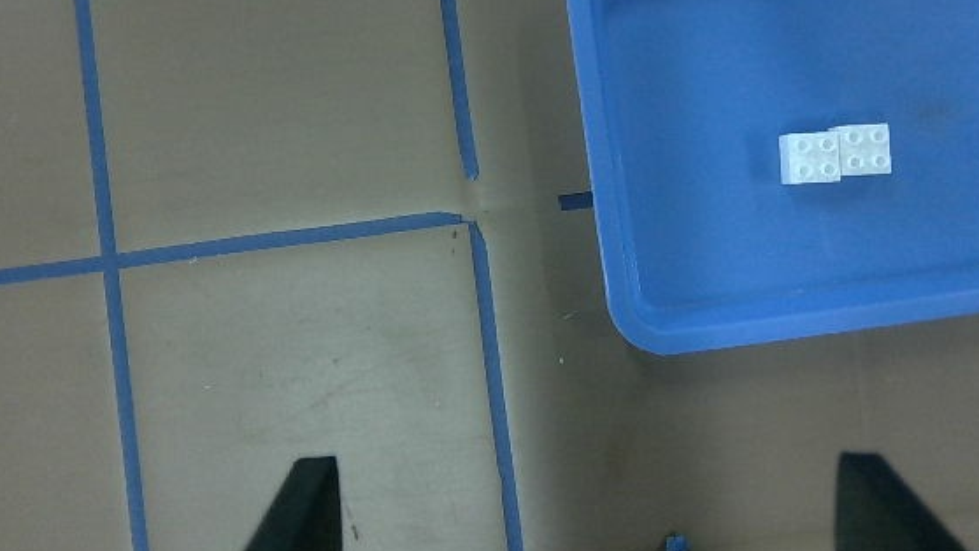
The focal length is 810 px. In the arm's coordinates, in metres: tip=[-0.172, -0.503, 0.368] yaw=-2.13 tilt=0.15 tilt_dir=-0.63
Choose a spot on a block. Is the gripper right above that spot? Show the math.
Block: pixel (811, 155)
Where the gripper would land: (543, 281)
Gap right in the picture ≈ 0.171 m
Gap up in the picture ≈ 0.081 m
Picture right, in the arm's axes = (cos(yaw), sin(yaw)) = (cos(-2.13), sin(-2.13)) = (-0.531, -0.848)
Picture up, in the arm's axes = (-sin(yaw), cos(yaw)) = (0.848, -0.531)
Move = gap right × picture right + gap up × picture up = 0.171 × (-0.531, -0.848) + 0.081 × (0.848, -0.531) = (-0.022, -0.188) m
Target = tip + move = (-0.172, -0.503) + (-0.022, -0.188) = (-0.194, -0.691) m
Length of the move = √((-0.022)² + (-0.188)²) = 0.189 m
Lined up (within 0.02 m)? 0.189 ≥ 0.02, so no
